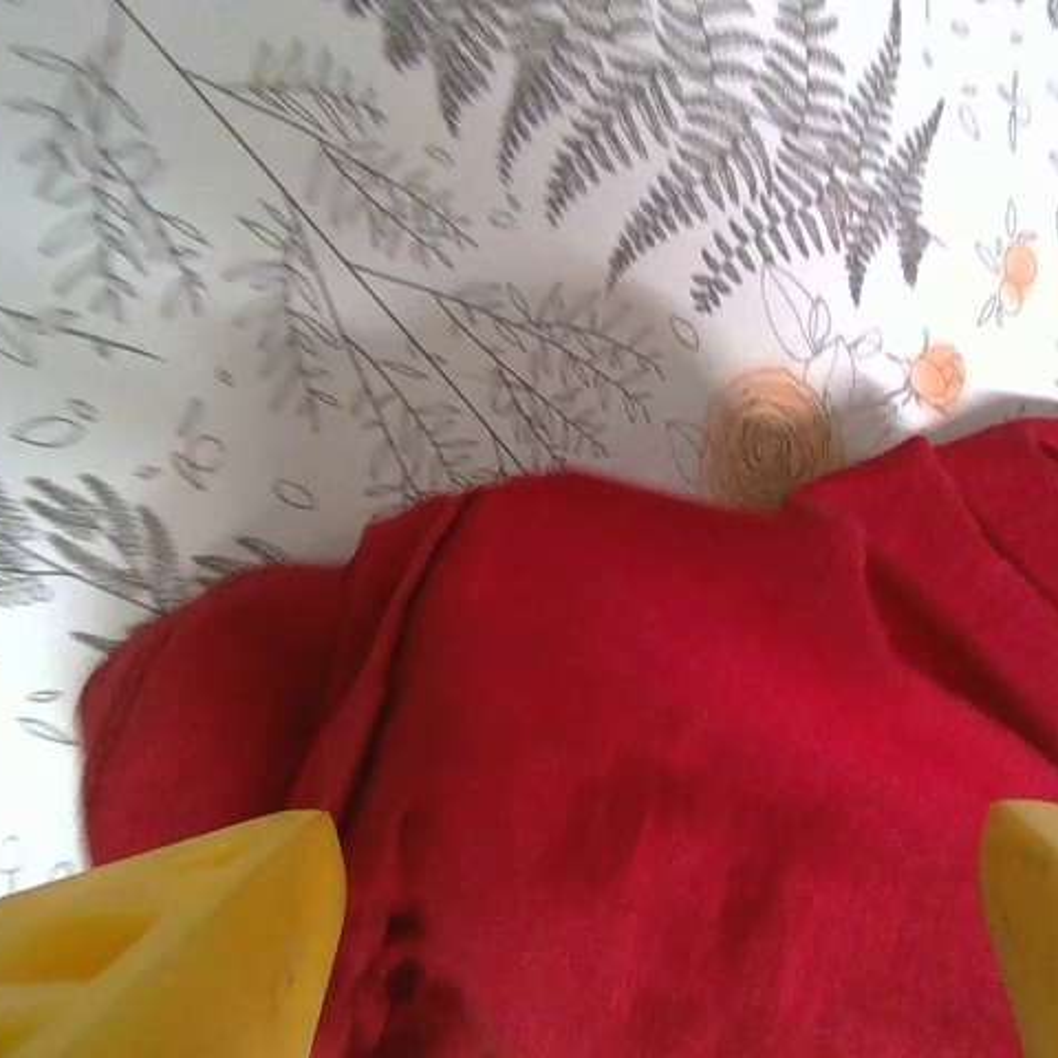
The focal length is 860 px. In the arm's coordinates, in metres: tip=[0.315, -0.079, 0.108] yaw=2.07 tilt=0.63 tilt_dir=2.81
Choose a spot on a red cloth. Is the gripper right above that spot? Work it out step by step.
Red cloth: at (660, 761)
Going straight down, the gripper lands at: (470, 706)
Error right in the picture ≈ 0.037 m
Error up in the picture ≈ -0.016 m
Picture right, in the arm's axes = (cos(yaw), sin(yaw)) = (cos(2.07), sin(2.07)) = (-0.479, 0.878)
Picture up, in the arm's axes = (-sin(yaw), cos(yaw)) = (-0.878, -0.479)
Move = error right × picture right + error up × picture up = 0.037 × (-0.479, 0.878) + (-0.016) × (-0.878, -0.479) = (-0.004, 0.040) m
New position = tip + move = (0.315, -0.079) + (-0.004, 0.040) = (0.311, -0.039) m
Distance to move = √((-0.004)² + 0.040²) = 0.040 m
Lined up (within 0.02 m)? 0.040 ≥ 0.02, so no
